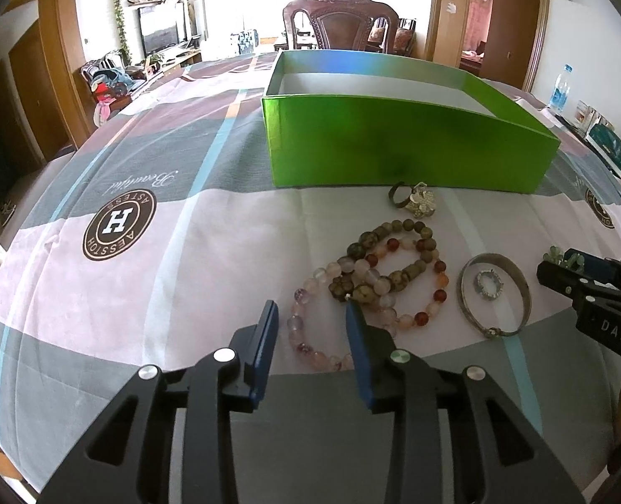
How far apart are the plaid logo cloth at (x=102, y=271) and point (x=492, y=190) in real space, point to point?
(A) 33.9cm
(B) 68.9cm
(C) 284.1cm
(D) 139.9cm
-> A
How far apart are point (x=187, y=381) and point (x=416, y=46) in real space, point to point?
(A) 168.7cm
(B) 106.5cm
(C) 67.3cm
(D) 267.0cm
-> D
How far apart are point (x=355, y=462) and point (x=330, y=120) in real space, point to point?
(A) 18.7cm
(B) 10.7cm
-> A
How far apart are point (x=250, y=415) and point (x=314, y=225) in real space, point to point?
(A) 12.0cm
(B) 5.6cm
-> A
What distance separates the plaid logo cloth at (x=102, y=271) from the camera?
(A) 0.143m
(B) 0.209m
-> A
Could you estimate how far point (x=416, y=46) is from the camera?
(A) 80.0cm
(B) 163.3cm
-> B
